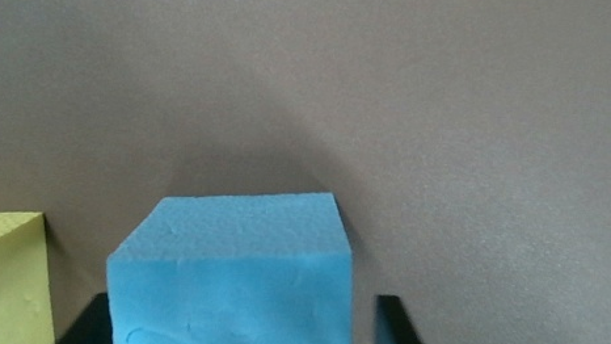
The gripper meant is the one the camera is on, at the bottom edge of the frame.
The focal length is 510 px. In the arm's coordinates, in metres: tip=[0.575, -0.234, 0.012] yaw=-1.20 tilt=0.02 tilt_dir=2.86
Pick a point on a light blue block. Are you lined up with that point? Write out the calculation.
Light blue block: at (232, 336)
Where the gripper would land: (247, 330)
Gap right in the image ≈ 0.000 m
Gap up in the image ≈ 0.018 m
Image right, in the arm's axes = (cos(yaw), sin(yaw)) = (cos(-1.20), sin(-1.20)) = (0.362, -0.932)
Image up, in the arm's axes = (-sin(yaw), cos(yaw)) = (0.932, 0.362)
Move = gap right × image right + gap up × image up = 0.000 × (0.362, -0.932) + 0.018 × (0.932, 0.362) = (0.017, 0.007) m
Target = tip + move = (0.575, -0.234) + (0.017, 0.007) = (0.592, -0.227) m
Distance to move = √(0.017² + 0.007²) = 0.018 m
Lined up (within 0.02 m)? 0.018 < 0.02, so yes
